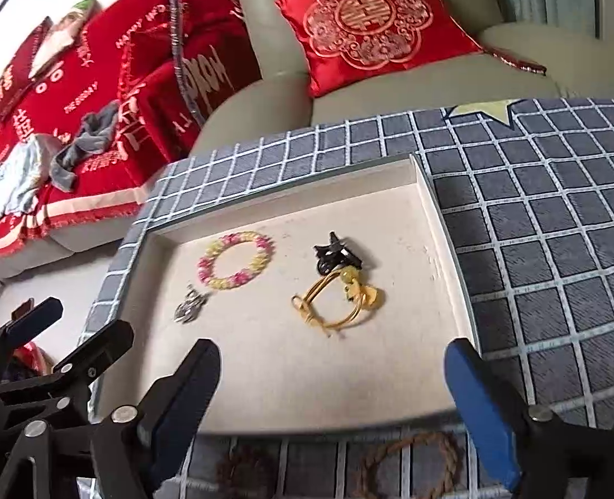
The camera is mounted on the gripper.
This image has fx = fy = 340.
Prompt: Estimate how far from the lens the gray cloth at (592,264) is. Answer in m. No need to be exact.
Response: It's 0.19 metres away.

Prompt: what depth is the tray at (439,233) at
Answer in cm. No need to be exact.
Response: Close to 23 centimetres.

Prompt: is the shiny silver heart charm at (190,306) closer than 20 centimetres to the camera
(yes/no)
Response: No.

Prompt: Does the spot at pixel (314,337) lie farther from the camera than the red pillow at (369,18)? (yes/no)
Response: No.

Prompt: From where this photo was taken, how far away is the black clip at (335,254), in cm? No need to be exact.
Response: I'd say 26 centimetres.

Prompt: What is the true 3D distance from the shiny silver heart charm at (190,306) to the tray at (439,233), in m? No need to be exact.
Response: ~0.22 metres

